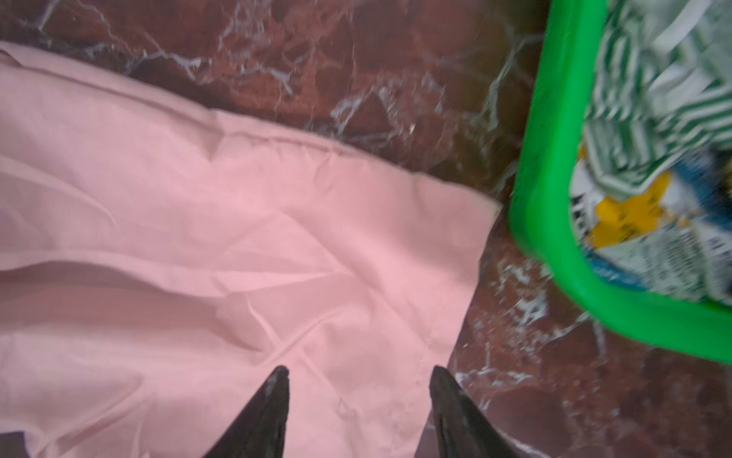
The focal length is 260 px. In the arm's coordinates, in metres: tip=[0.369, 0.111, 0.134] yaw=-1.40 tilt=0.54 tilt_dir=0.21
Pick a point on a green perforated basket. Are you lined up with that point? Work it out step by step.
Green perforated basket: pixel (629, 312)
Going straight down, the gripper lands at: (357, 309)
Gap right in the picture: about 0.133 m
Gap up in the picture: about 0.015 m
Picture right, in the arm's axes = (cos(yaw), sin(yaw)) = (cos(-1.40), sin(-1.40)) = (0.170, -0.985)
Picture up, in the arm's axes = (-sin(yaw), cos(yaw)) = (0.985, 0.170)
Move = gap right * picture right + gap up * picture up = 0.133 * (0.170, -0.985) + 0.015 * (0.985, 0.170) = (0.037, -0.128) m
Goal = tip + move = (0.369, 0.111) + (0.037, -0.128) = (0.406, -0.017) m
Distance to move = sqrt(0.037^2 + (-0.128)^2) = 0.133 m
Lined up (within 0.02 m)? 0.133 >= 0.02, so no
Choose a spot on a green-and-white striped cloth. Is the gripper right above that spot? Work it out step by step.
Green-and-white striped cloth: pixel (659, 108)
Going straight down, the gripper lands at: (357, 309)
Gap right in the picture: about 0.211 m
Gap up in the picture: about 0.134 m
Picture right, in the arm's axes = (cos(yaw), sin(yaw)) = (cos(-1.40), sin(-1.40)) = (0.170, -0.985)
Picture up, in the arm's axes = (-sin(yaw), cos(yaw)) = (0.985, 0.170)
Move = gap right * picture right + gap up * picture up = 0.211 * (0.170, -0.985) + 0.134 * (0.985, 0.170) = (0.168, -0.185) m
Goal = tip + move = (0.369, 0.111) + (0.168, -0.185) = (0.537, -0.074) m
Distance to move = sqrt(0.168^2 + (-0.185)^2) = 0.250 m
Lined up (within 0.02 m)? 0.250 >= 0.02, so no
